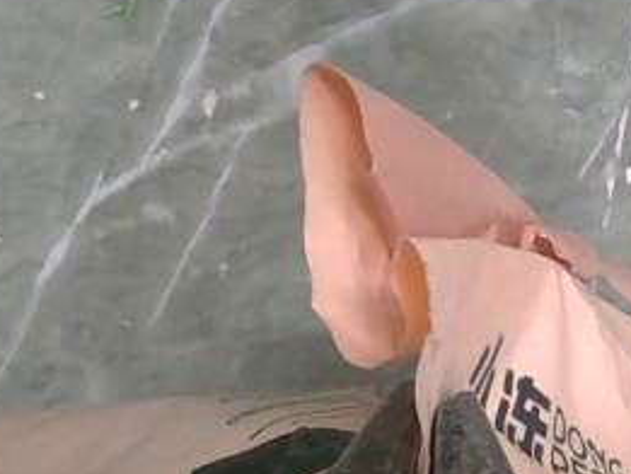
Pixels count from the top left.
> I'd like the distance from the camera to the point at (153, 264). In inches, please. A rough figure will do. Answer in JSON.
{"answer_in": 12}
> I'd like the distance from the camera to the point at (230, 100). In inches, please. A rough figure will do. Answer in JSON.
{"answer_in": 12}
> I'd like the distance from the camera to the point at (151, 3). In inches, please. A rough figure will do. Answer in JSON.
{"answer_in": 11}
> I'd like the distance from the camera to the point at (184, 383). In inches, please. A rough figure will do. Answer in JSON.
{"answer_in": 12}
> I'd like the distance from the camera to the point at (300, 281). In inches, please. A rough figure will do. Answer in JSON.
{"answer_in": 12}
